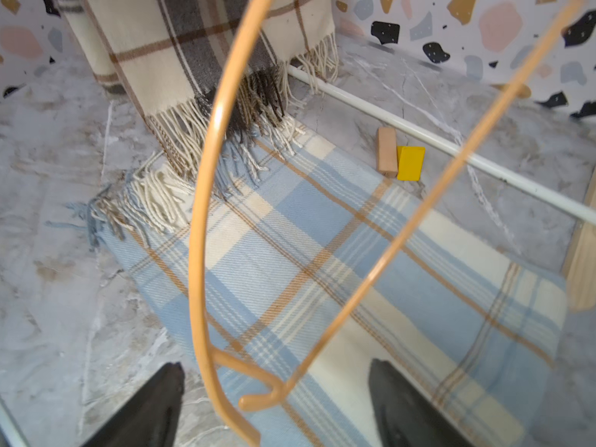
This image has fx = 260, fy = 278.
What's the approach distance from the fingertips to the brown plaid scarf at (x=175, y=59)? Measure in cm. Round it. 33 centimetres
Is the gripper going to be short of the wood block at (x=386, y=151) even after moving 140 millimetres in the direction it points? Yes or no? yes
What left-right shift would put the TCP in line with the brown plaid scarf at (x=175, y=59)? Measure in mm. 139 millimetres to the left
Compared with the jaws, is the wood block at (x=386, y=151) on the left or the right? right
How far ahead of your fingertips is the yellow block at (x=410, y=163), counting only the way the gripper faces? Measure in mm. 282 millimetres
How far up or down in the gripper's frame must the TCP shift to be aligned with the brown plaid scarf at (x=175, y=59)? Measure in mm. 121 millimetres up
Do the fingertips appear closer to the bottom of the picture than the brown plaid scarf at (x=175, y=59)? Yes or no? yes
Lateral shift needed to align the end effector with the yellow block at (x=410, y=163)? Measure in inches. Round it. 7 inches to the right
